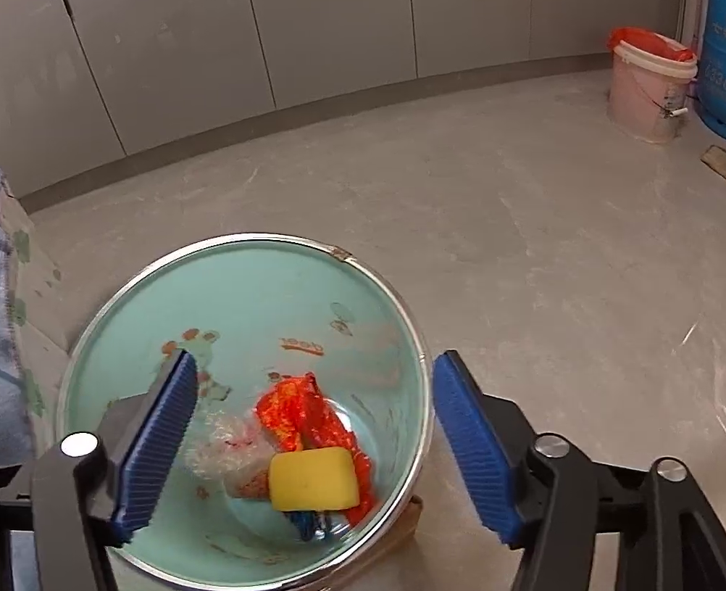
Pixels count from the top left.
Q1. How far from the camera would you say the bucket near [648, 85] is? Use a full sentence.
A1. From where the picture was taken, the bucket near [648, 85] is about 0.90 m away.

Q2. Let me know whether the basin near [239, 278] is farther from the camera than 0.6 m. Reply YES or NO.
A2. NO

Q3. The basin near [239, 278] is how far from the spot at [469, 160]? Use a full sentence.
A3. Taking depth into account, the spot at [469, 160] and the basin near [239, 278] are 0.84 m apart.

